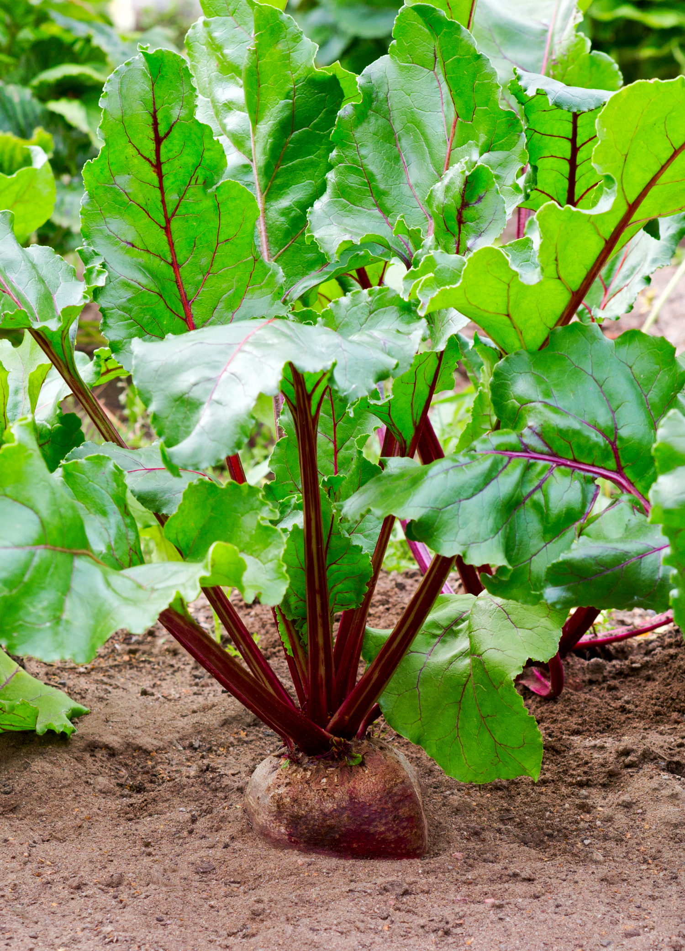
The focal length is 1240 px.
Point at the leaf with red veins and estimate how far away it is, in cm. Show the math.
Position in the image: (167, 212)
Endpoints: (139, 55), (190, 329)
Size in pixels = sqrt((190 - 139)^2 + (329 - 55)^2) = 279 px
Actual size ≈ 12.4 cm
Depth = focal length * actual size / size in pixels = 1240 * 12.4 / 279 = 55.1 cm
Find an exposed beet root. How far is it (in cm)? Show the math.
Position in the image: (340, 805)
Endpoints: (245, 799), (423, 810)
Size in pixels = sqrt((423 - 245)^2 + (810 - 799)^2) = 178 px
Actual size ≈ 8.2 cm
Depth = focal length * actual size / size in pixels = 1240 * 8.2 / 178 = 57.1 cm
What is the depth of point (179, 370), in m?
0.466
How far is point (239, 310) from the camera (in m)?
0.568
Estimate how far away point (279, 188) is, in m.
0.613
